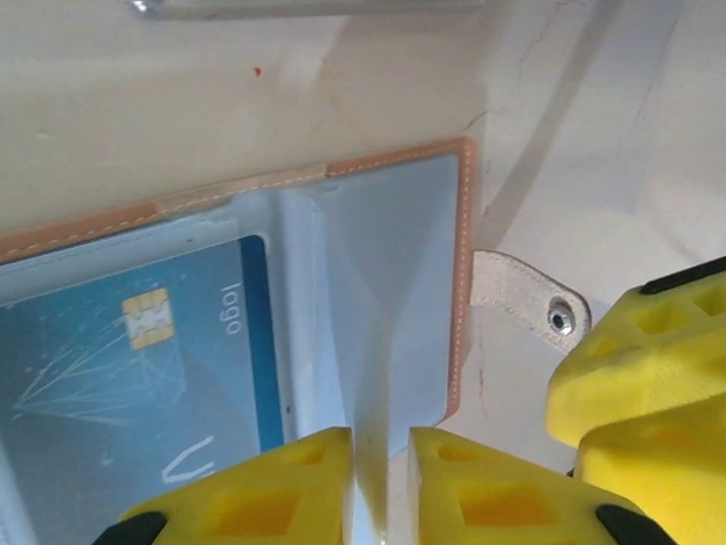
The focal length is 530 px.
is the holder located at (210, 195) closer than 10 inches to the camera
Yes.
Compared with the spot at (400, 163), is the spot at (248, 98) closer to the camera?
Yes.
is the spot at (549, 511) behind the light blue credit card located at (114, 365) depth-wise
No.
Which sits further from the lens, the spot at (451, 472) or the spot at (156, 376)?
The spot at (156, 376).
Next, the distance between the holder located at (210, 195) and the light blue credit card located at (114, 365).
1.5 inches.
